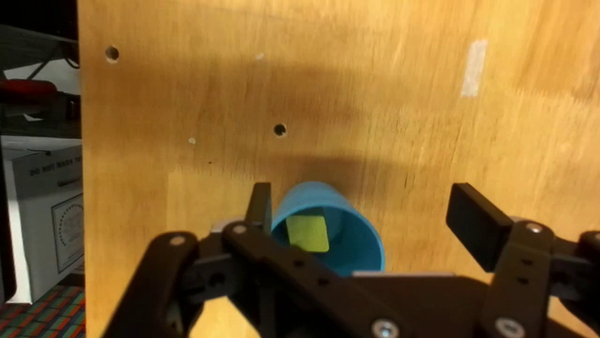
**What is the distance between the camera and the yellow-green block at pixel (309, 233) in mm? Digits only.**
223

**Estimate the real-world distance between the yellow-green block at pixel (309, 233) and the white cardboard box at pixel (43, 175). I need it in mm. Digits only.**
721

